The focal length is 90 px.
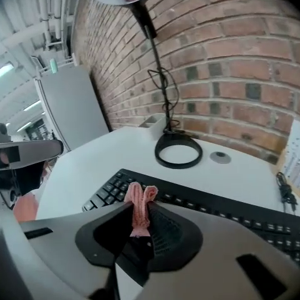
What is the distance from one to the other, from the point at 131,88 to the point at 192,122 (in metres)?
0.41

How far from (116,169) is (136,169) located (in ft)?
0.23

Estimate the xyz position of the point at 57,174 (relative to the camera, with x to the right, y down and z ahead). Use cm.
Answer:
(-43.0, 11.2, 31.1)

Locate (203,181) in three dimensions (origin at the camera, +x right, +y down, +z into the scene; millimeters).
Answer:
(113, 65, 182)

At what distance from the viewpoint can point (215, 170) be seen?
7.77 inches

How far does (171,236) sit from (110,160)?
0.32 metres

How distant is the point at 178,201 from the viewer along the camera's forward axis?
13.1 cm

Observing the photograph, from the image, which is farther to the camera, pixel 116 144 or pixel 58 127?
pixel 58 127

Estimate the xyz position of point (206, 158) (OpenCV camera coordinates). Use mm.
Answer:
(154, 23, 241)

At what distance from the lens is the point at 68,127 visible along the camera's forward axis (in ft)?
2.42

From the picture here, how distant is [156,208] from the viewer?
8.3 centimetres

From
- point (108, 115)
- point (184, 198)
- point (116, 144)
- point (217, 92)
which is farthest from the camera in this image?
point (108, 115)

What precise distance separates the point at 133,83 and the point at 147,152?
422mm

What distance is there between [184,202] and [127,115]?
0.71 metres

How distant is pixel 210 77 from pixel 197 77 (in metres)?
0.04

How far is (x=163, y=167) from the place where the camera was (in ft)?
0.80

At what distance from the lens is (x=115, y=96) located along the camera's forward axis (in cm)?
69.1

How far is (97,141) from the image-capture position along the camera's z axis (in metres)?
0.59

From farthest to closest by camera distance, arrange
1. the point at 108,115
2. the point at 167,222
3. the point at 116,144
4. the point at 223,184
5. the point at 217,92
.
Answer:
the point at 108,115, the point at 116,144, the point at 217,92, the point at 223,184, the point at 167,222

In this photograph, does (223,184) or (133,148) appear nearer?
(223,184)

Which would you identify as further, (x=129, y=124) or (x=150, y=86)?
(x=129, y=124)

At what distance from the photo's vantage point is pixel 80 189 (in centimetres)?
21.9

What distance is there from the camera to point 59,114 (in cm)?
64.9
